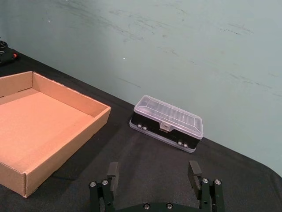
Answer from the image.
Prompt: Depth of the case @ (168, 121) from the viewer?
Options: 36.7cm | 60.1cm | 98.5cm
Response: 36.7cm

